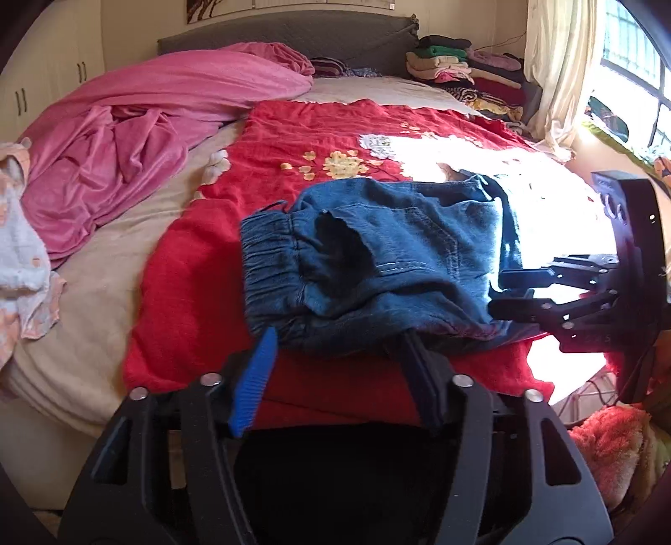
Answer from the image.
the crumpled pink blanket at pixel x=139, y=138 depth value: 0.330 m.
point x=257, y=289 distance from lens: 0.151 m.
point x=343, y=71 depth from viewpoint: 1.435 m.
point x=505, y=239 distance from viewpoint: 0.224 m.
